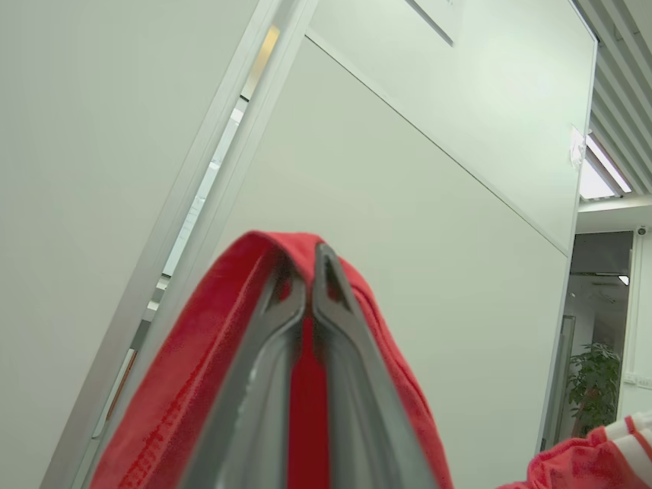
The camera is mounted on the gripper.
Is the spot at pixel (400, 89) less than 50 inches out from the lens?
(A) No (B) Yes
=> B
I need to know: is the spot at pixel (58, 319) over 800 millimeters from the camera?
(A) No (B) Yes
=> A
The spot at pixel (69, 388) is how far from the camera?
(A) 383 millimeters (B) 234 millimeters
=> A
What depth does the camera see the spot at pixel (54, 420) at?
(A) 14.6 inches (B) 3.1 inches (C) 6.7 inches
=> A
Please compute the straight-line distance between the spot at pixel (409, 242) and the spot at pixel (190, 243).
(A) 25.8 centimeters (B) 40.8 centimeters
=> B
